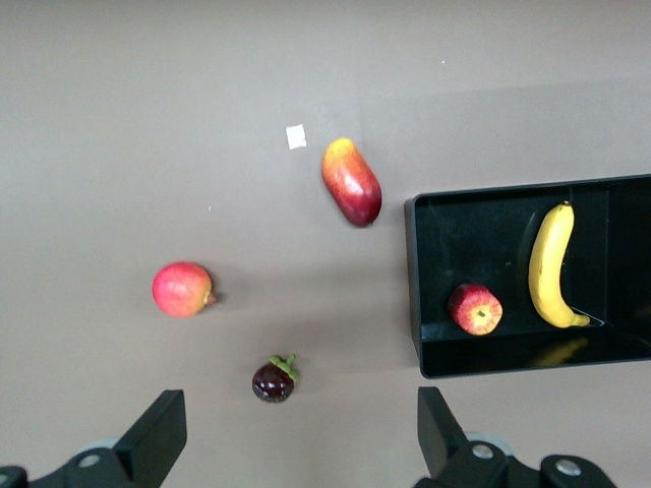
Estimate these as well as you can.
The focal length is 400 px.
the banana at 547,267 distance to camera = 56 centimetres
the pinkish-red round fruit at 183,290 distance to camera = 52 centimetres
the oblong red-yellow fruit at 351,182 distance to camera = 52 centimetres
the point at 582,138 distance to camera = 56 centimetres
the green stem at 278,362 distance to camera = 59 centimetres
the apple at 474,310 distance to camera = 54 centimetres
